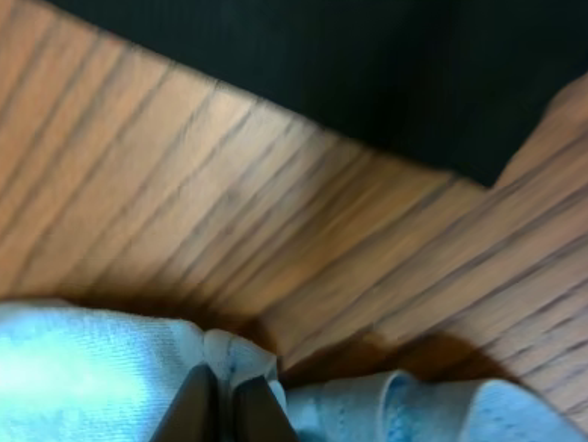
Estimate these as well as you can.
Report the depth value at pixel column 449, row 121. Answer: 10.3 cm
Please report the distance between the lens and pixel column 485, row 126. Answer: 10.2 cm
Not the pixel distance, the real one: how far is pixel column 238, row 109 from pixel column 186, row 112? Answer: 1.3 cm
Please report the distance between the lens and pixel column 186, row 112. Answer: 11.5 cm
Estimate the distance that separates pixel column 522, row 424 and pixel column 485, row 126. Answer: 6.7 cm
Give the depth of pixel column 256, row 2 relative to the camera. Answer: 10.5 cm
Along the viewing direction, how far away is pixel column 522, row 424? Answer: 11.7 cm
